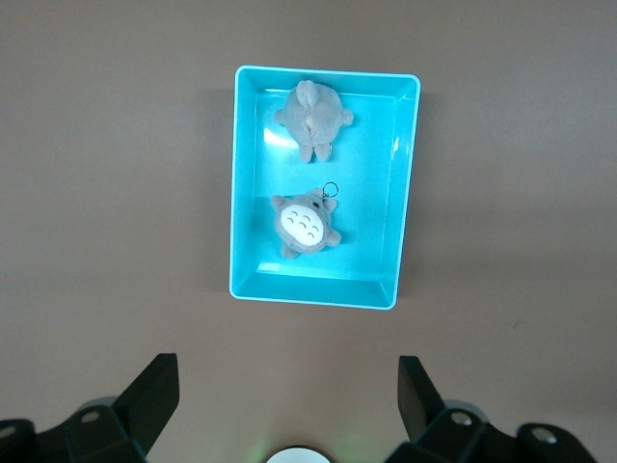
[request] What would the white belly @ (307, 225) measure tip to tip? Give it in centimetres. Number only.
[reply] 7.0
[request] Edge to edge, how wide is the white belly @ (307, 225)? Give it in centimetres. Number only.
[reply] 4.8
[request] Checking: how far is the blue container @ (245, 184) from my camera right now? Give it in centimetres. Number only.
[reply] 56.5
[request] what's the real distance the blue container @ (245, 184) to the white belly @ (307, 225)
Give it in centimetres. Number only.
[reply] 11.3
